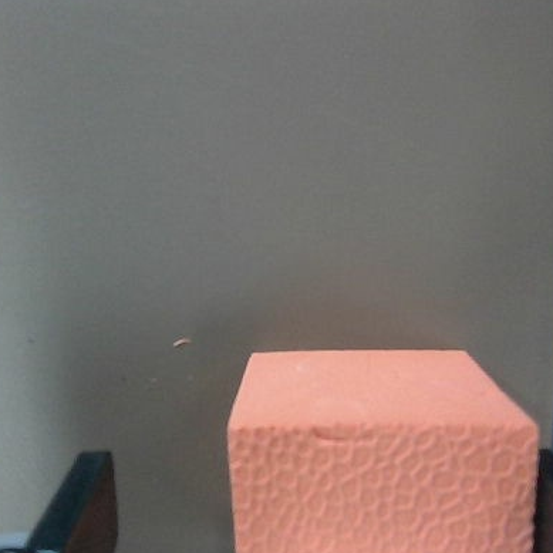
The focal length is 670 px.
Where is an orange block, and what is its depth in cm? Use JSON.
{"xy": [384, 465], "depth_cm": 13.0}
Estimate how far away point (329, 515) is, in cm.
13.3
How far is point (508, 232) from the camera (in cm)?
18.1
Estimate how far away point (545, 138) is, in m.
0.17
